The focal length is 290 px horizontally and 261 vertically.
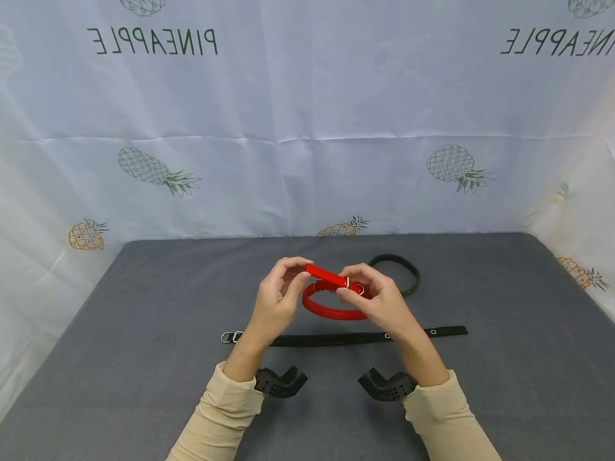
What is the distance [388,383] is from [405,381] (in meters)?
0.020

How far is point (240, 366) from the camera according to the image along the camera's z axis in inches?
13.87

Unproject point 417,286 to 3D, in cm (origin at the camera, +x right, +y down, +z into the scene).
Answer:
(22.7, 13.0, 60.4)

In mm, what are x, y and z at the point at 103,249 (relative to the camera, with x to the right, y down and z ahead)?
(-520, 53, 762)

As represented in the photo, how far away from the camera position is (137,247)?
0.699m

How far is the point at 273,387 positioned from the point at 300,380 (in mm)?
35

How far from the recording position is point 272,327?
35.5cm

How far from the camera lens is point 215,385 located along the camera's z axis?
1.127ft

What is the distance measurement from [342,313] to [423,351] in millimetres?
148

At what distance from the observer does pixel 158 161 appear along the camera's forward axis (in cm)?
57.6

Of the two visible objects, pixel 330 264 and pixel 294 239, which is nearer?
pixel 330 264

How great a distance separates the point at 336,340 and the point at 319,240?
0.271 metres

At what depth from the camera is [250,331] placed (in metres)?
0.359

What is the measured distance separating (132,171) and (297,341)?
0.487 metres

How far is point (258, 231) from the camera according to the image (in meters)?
0.720

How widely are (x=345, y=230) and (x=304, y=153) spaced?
0.799 ft

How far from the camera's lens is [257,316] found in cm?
36.2

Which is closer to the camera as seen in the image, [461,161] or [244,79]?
[244,79]

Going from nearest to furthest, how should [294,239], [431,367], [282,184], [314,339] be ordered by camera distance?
[431,367] < [314,339] < [282,184] < [294,239]

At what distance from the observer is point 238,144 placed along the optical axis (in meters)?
0.554

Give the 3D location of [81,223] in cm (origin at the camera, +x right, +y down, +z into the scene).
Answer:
(-52.7, -1.8, 69.7)

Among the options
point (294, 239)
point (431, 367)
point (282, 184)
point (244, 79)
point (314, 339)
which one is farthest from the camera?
point (294, 239)
